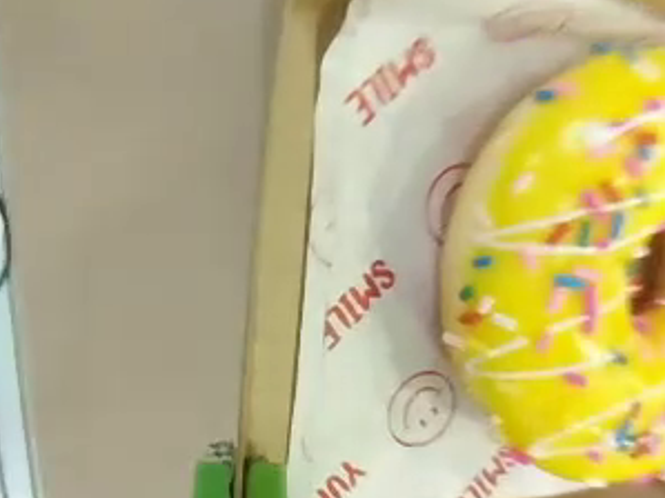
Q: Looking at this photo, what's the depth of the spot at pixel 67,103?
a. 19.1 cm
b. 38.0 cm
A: b. 38.0 cm
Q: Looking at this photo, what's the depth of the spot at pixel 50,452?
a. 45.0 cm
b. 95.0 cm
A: a. 45.0 cm
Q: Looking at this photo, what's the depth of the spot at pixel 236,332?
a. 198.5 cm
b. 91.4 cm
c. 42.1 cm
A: c. 42.1 cm
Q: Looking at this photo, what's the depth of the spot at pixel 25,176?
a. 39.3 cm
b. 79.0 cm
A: a. 39.3 cm
